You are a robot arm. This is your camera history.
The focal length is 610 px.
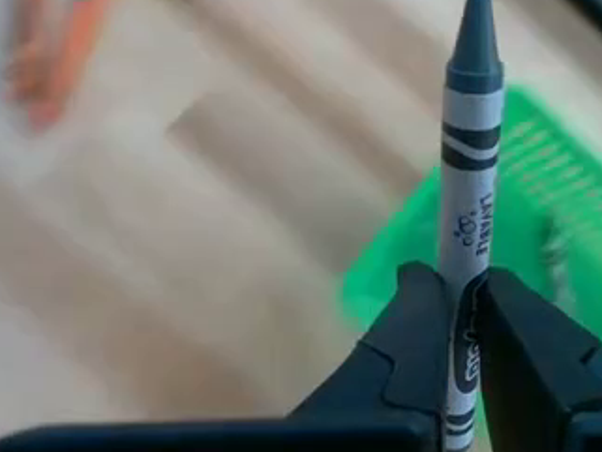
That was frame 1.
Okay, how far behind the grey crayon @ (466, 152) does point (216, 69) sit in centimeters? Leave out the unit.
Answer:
19
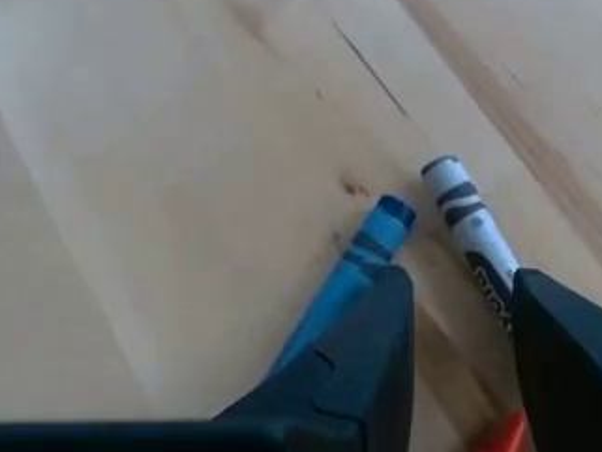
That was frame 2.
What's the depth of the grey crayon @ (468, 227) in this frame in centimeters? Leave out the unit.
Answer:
12
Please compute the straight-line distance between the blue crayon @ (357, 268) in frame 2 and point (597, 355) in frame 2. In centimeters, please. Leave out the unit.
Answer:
5
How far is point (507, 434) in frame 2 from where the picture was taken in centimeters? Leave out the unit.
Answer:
11
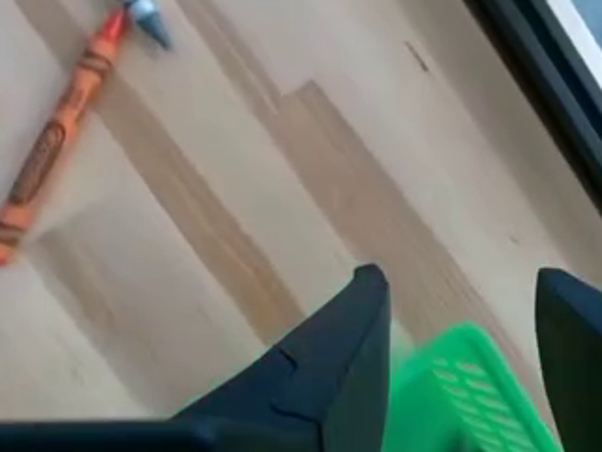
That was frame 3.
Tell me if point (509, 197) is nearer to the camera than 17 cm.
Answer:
No.
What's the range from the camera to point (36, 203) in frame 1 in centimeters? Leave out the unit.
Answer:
26
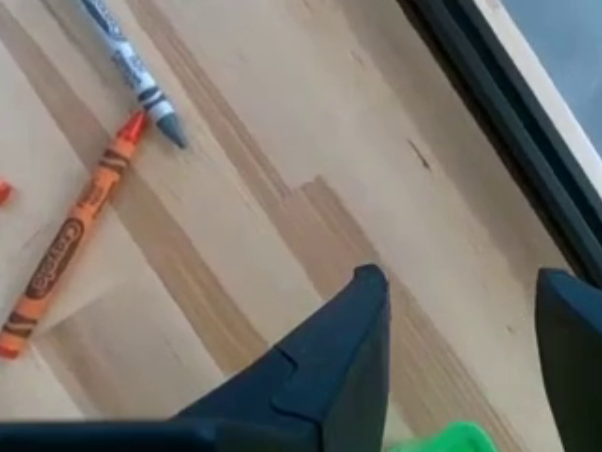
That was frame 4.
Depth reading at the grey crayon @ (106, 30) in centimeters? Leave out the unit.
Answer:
23
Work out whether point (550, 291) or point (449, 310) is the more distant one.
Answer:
point (449, 310)
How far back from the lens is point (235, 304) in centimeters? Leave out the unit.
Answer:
23
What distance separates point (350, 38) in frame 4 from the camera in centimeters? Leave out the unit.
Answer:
25
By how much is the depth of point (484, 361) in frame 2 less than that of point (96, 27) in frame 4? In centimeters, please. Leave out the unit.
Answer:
12
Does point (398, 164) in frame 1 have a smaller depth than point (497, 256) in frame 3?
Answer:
No.
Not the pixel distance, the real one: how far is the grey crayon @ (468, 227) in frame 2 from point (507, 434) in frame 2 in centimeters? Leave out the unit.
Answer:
4
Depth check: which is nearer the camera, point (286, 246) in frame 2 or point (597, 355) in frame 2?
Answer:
point (597, 355) in frame 2
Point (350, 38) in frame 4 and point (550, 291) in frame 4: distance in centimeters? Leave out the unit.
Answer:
18
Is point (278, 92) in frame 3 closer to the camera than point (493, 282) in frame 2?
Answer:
No.
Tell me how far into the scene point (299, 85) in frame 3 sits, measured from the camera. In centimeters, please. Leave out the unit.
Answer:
23
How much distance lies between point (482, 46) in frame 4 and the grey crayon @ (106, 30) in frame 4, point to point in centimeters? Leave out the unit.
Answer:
14
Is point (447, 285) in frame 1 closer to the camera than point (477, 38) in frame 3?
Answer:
Yes.
